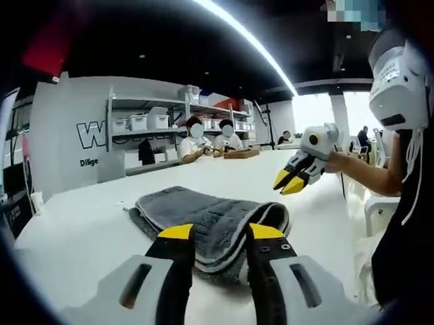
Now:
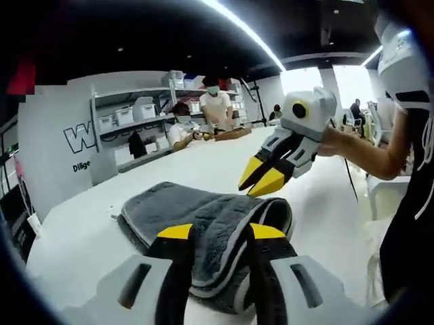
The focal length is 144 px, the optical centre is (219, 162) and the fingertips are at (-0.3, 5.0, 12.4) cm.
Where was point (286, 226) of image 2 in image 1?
[283, 227]
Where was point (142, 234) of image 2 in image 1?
[157, 223]
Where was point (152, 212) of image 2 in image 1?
[167, 208]
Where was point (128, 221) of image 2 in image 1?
[142, 212]
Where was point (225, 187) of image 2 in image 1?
[233, 196]
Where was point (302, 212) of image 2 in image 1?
[298, 216]
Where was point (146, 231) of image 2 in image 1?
[161, 221]
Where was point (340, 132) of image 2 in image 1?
[343, 155]
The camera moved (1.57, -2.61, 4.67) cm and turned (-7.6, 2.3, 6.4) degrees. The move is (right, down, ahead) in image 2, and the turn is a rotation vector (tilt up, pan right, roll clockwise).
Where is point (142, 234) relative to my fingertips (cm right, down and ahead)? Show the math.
Match in image 1: (157, 223)
Lens distortion: too large to triangulate
Depth by eye ≈ 18.4 cm
Right of the camera ≈ -12.3 cm
Down from the camera ≈ 11.5 cm
Offset = (right, down, depth) - fingertips = (-12.3, 11.5, 18.4) - (-0.3, 5.0, 12.4) = (-12.0, 6.5, 6.0) cm
Between the fingers? no
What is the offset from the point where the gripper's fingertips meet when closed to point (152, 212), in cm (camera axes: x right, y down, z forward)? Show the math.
Match in image 1: (167, 208)
Lens distortion: too large to triangulate
Depth by eye ≈ 24.5 cm
Right of the camera ≈ -12.9 cm
Down from the camera ≈ 9.7 cm
Offset = (right, down, depth) - fingertips = (-12.9, 9.7, 24.5) - (-0.3, 5.0, 12.4) = (-12.6, 4.7, 12.1) cm
Between the fingers? no
